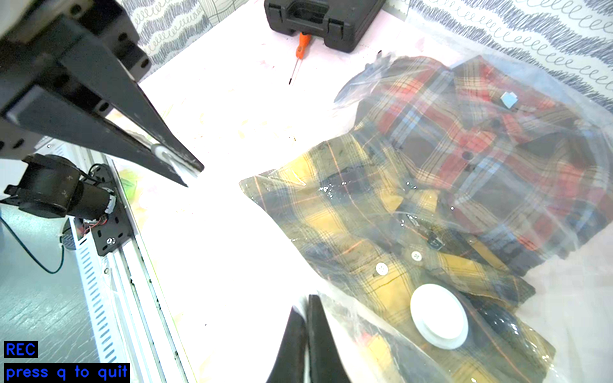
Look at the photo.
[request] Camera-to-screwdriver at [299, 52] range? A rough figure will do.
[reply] 49 cm
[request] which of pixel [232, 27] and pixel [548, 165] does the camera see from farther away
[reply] pixel [232, 27]
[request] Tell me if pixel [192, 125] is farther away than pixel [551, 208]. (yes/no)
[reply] yes
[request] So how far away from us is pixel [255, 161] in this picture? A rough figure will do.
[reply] 43 cm
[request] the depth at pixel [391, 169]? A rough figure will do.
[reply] 33 cm
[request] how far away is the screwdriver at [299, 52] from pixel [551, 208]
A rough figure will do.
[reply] 49 cm
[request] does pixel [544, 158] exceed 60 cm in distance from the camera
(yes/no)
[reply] no
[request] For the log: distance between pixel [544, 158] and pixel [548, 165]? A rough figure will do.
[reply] 1 cm
